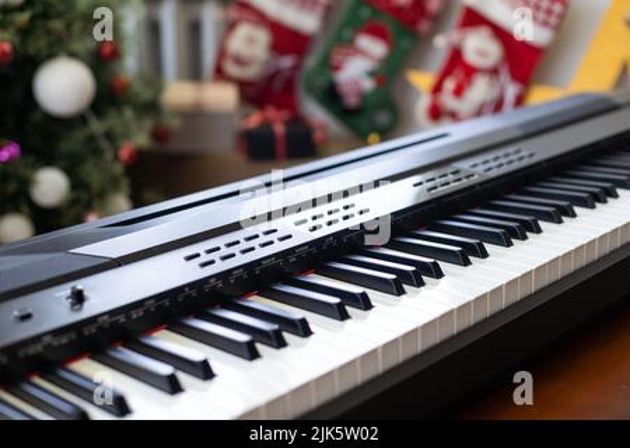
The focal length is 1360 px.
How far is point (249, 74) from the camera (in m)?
2.187
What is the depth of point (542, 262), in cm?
121.1
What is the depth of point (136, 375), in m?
1.081
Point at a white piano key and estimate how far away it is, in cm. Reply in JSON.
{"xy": [142, 394], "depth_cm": 106.8}
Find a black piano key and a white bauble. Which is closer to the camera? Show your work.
Black piano key: pixel (308, 301), depth ≈ 115.3 cm
White bauble: pixel (63, 87), depth ≈ 189.2 cm
Compare the depths: 115.3 < 189.2
Answer: black piano key
